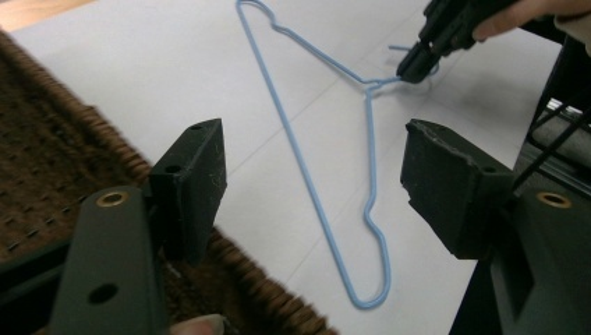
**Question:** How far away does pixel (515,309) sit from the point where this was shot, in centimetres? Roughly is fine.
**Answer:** Close to 6 cm.

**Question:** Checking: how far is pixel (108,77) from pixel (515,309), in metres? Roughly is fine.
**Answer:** ~0.35 m

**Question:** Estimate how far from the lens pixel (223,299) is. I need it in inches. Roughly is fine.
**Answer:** Roughly 6 in.

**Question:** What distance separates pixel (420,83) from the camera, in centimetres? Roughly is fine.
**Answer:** 36 cm.

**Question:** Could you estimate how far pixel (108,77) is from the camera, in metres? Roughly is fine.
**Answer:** 0.30 m from the camera.

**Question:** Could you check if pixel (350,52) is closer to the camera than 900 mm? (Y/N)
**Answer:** Y

